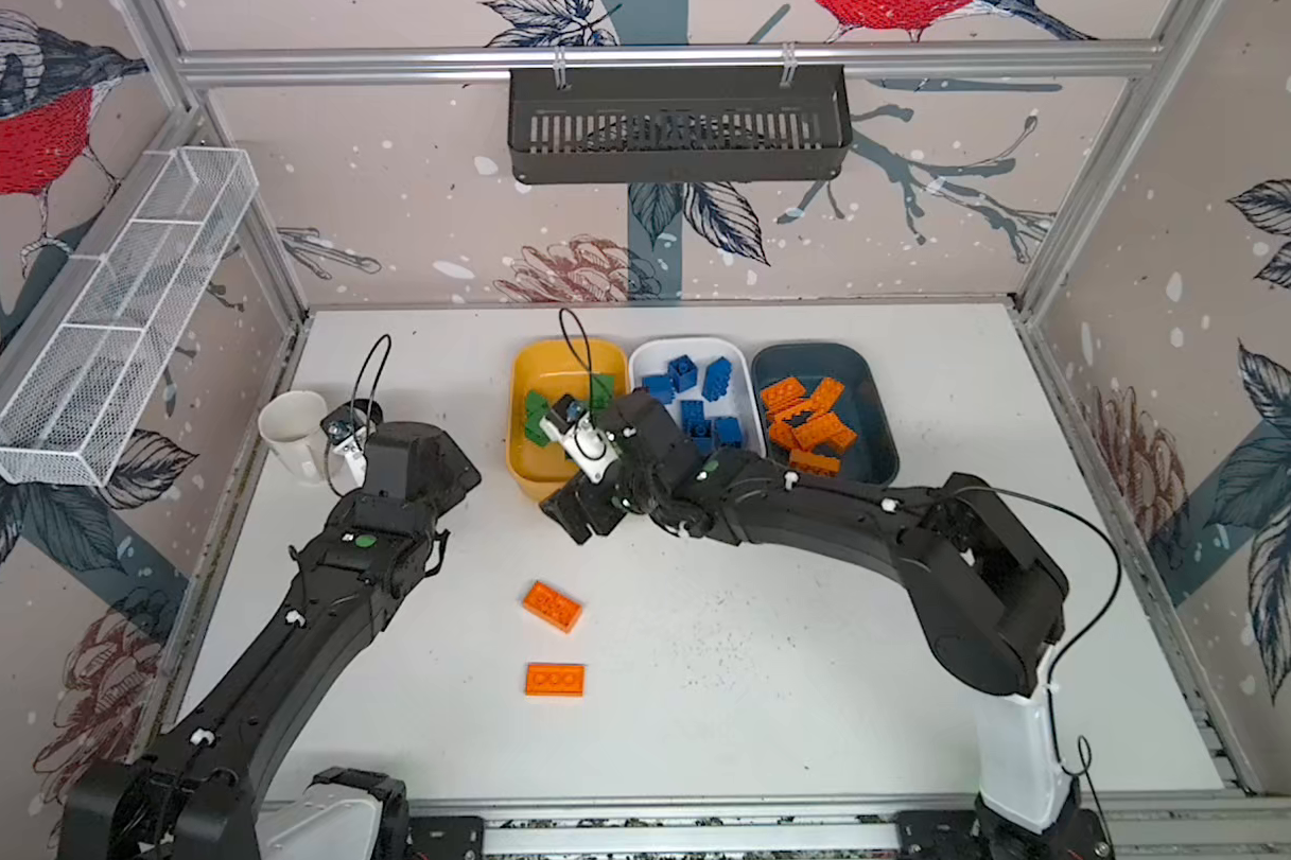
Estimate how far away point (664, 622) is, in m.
0.903
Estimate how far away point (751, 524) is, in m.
0.651
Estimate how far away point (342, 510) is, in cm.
65.5
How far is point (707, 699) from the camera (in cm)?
84.6
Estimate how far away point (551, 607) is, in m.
0.906
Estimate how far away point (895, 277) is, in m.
1.252
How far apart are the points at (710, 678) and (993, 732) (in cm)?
33.7
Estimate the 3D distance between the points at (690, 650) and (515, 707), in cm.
20.5
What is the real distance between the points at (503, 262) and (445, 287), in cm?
11.1
